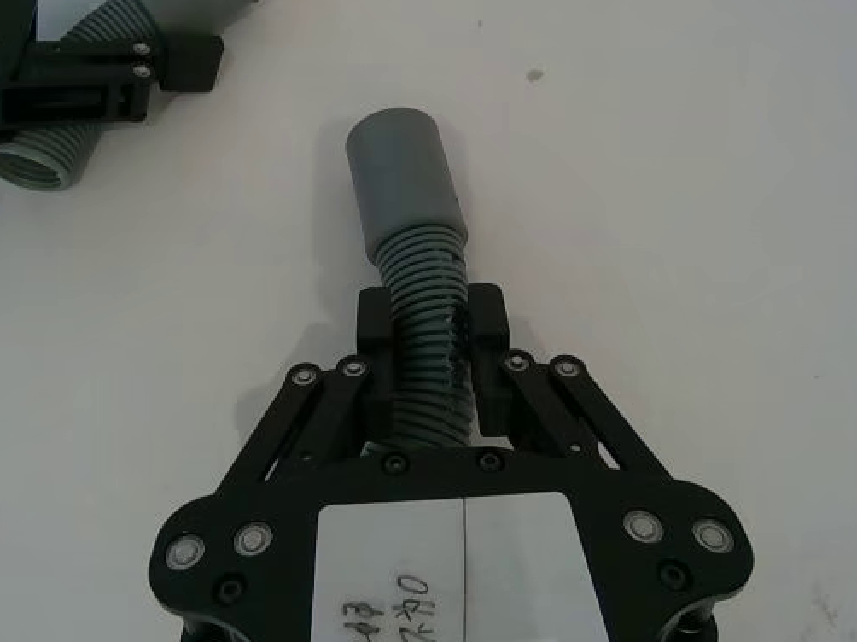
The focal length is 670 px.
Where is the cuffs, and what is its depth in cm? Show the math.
Pixel: (395, 169)
Edge pixels: (353, 189), (448, 168)
Size in pixels = √((448 − 353)² + (189 − 168)²) = 97 px
Actual size ≈ 2.6 cm
Depth = focal length × actual size / size in pixels = 670 × 2.6 / 97 = 18.0 cm
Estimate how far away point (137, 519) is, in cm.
15.6
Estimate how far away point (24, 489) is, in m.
0.161
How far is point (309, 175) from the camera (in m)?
0.185
